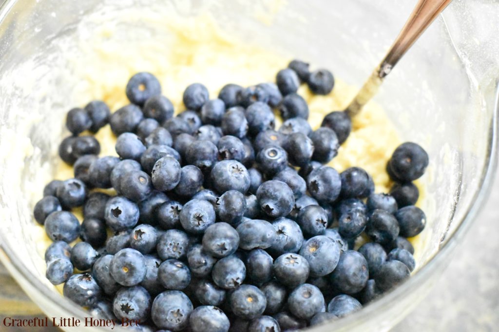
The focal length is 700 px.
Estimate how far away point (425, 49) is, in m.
0.321
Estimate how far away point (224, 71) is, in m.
0.345
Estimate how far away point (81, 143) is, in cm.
31.3
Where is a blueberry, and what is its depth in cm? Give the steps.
Location: (321, 255)
Endpoints: (318, 235), (323, 275)
Apparent size = √((323 − 318)² + (275 − 235)²) = 40 px
Physical size ≈ 1.5 cm
Distance = focal length × physical size / apparent size = 700 × 1.5 / 40 = 26.2 cm
